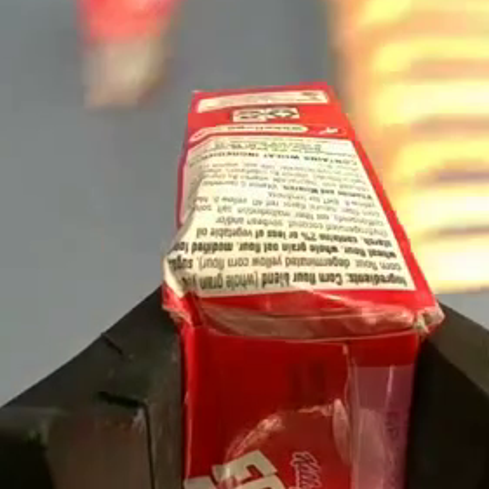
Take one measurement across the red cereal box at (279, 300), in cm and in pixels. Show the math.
Physical size ≈ 3.7 cm
Opposite edges: (162, 300), (435, 300)
Apparent size = 435 - 162 = 273 px
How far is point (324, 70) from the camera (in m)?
0.47
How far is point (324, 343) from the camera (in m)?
0.07
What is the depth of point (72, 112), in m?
0.41
